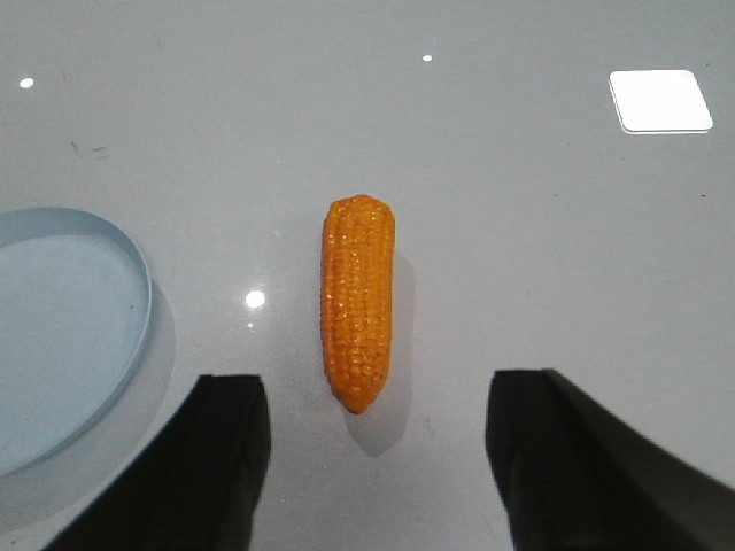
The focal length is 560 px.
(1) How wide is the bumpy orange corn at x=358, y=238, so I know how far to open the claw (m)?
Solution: Roughly 0.039 meters
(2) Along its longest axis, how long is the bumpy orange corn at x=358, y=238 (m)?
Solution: Roughly 0.131 meters
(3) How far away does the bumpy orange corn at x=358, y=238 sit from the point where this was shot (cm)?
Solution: Roughly 33.3 centimeters
